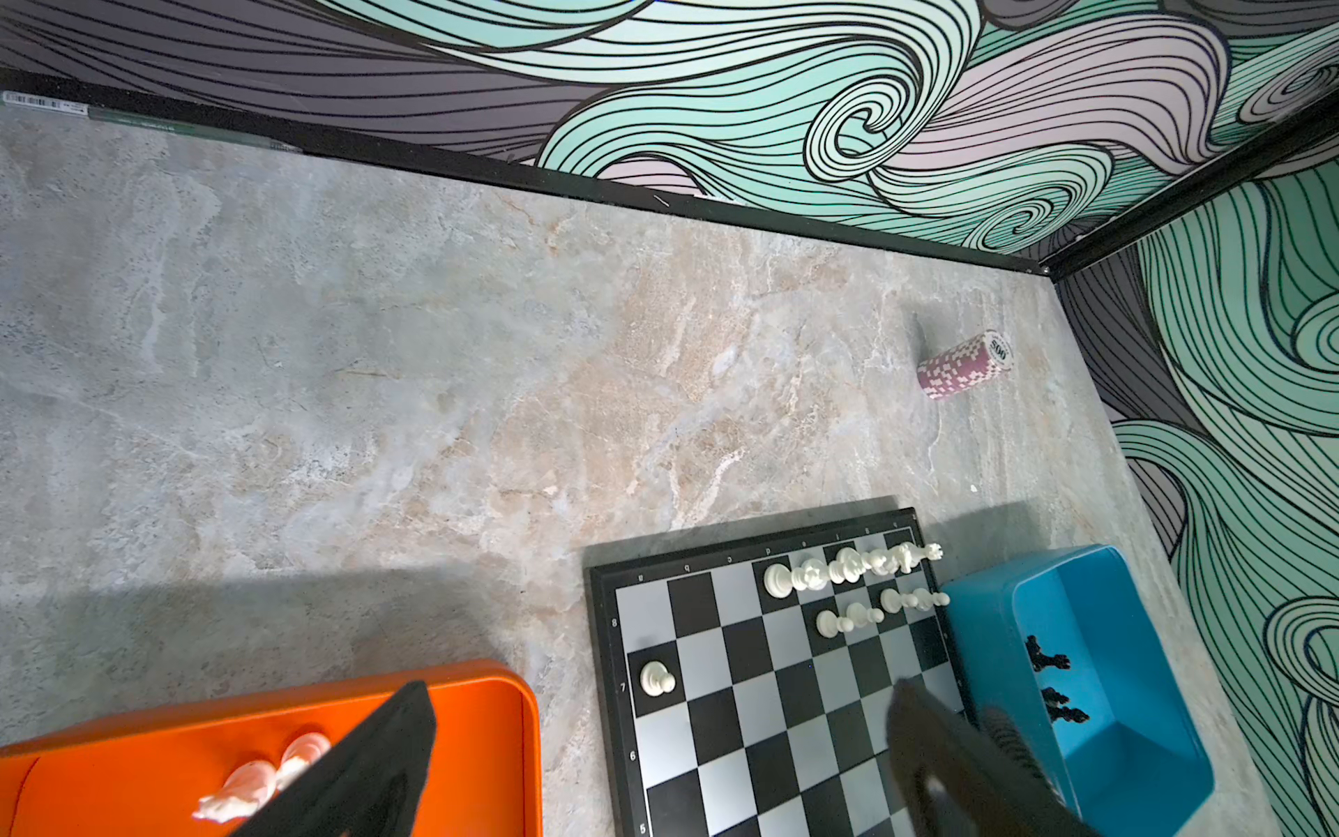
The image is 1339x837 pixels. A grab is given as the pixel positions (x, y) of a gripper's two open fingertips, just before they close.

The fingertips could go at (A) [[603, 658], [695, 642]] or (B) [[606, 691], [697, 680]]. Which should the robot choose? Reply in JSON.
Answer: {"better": "B", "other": "slips"}

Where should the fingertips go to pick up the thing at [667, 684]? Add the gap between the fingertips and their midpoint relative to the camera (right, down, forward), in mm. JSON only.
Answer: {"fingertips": [[623, 680], [681, 677]], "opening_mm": 35, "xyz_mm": [-4, 131, 265]}

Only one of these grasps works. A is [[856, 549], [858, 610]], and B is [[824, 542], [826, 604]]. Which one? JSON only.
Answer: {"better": "B", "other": "slips"}

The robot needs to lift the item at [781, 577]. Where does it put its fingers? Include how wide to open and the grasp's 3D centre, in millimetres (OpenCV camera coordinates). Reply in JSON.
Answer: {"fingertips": [[810, 548], [824, 603]], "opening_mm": 34, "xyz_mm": [108, 93, 324]}

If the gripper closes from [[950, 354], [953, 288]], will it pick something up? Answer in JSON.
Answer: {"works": false, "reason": "finger_hits_object"}

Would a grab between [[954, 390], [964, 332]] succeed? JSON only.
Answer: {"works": true}

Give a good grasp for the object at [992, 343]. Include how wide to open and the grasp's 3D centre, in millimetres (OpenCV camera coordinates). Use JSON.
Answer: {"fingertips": [[950, 337], [981, 395]], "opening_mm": 58, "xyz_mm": [290, -57, 447]}

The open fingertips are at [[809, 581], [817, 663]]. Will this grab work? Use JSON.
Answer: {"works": false, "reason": "misses"}

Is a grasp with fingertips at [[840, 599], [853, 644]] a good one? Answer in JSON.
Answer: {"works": true}

